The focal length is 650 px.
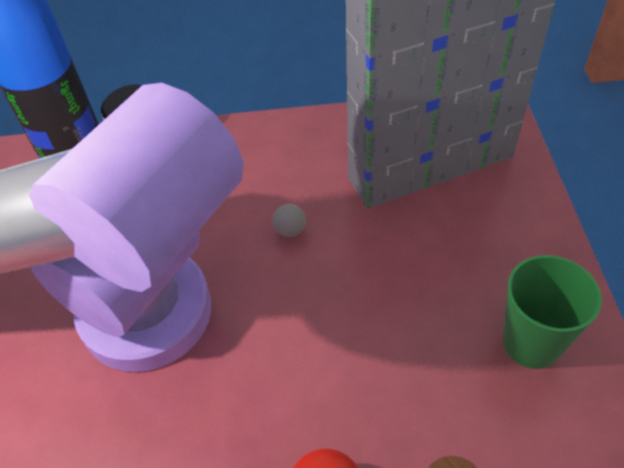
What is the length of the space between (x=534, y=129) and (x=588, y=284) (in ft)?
1.067

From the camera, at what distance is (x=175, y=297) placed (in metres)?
0.691

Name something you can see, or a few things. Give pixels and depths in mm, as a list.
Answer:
- cup (549, 304): 670 mm
- ball (289, 220): 756 mm

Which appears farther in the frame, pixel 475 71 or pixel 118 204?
pixel 475 71

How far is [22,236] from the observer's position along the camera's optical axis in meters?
0.500

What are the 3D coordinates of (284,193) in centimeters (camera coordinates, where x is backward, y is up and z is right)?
(-82.9, 5.2, -3.5)

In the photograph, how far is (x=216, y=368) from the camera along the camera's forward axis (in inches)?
26.90

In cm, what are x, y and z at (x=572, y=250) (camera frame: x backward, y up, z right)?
(-75.2, -1.9, 30.1)

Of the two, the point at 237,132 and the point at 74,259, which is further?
the point at 237,132

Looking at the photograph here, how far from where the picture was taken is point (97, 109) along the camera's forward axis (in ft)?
7.737

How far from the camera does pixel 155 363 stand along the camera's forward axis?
674 millimetres

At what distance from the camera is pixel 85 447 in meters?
0.638

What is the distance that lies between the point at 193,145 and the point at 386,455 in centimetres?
34.7

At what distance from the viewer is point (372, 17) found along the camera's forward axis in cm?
59.4

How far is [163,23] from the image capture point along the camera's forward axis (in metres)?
2.668

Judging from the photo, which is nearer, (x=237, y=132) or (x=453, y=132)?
(x=453, y=132)

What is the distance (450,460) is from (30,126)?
26.25 inches

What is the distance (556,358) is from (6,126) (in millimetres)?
2209
